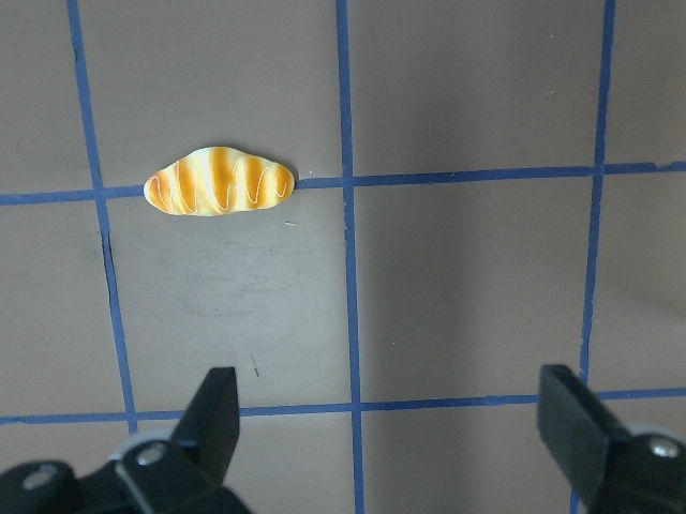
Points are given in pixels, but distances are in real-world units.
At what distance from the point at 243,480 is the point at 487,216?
384 mm

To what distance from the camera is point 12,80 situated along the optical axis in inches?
18.00

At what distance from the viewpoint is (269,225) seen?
488mm

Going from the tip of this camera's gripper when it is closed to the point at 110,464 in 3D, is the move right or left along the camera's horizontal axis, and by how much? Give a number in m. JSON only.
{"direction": "left", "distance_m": 0.060}

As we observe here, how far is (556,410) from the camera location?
0.132 metres

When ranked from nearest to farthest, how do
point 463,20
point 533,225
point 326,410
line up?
point 463,20
point 533,225
point 326,410

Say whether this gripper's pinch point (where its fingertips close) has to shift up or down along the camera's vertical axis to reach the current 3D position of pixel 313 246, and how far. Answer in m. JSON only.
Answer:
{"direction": "up", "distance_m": 0.047}

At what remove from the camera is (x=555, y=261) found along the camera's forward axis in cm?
49.6

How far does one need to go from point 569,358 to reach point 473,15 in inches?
13.74

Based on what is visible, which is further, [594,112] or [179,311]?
[179,311]

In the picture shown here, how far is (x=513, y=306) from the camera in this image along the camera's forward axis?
0.506 m

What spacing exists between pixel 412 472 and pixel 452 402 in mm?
94

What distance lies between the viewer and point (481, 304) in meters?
0.506

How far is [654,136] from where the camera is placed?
46.8cm

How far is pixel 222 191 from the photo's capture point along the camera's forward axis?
45.2cm

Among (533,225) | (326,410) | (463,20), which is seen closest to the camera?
(463,20)

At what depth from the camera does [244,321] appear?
51.0cm

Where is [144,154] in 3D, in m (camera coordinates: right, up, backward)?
(-0.196, 0.095, -0.473)

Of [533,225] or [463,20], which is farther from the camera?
[533,225]

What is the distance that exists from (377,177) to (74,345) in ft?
1.162

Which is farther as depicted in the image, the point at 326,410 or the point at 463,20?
the point at 326,410

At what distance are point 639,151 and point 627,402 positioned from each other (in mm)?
262

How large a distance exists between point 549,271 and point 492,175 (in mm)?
113

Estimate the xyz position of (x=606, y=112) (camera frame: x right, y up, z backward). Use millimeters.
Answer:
(236, 132, -464)

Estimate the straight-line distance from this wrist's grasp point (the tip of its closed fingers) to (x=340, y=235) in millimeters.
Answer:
336

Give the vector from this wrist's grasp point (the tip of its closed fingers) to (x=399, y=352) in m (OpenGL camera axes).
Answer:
(0.038, -0.062, -0.358)

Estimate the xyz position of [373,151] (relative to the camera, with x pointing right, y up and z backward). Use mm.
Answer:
(20, 98, -472)
